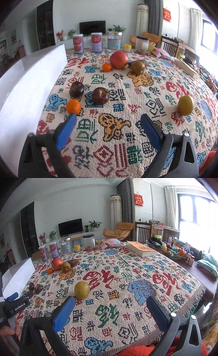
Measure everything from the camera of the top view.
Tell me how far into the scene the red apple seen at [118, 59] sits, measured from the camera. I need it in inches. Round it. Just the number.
11
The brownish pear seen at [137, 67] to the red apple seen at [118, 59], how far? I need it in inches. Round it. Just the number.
3
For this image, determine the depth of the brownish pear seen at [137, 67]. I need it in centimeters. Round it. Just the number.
26
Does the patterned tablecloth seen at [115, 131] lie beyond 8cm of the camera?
yes
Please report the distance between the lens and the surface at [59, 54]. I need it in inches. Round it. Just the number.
10
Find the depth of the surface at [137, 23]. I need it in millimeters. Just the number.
1955
